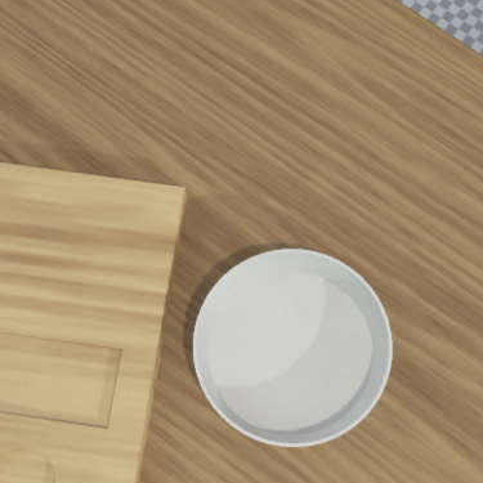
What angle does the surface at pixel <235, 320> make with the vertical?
90°.
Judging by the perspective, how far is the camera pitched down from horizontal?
75°.
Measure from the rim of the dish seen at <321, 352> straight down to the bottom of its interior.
1.5 cm.
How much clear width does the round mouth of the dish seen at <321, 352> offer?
6.2 cm.
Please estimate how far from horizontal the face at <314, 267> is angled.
77°.
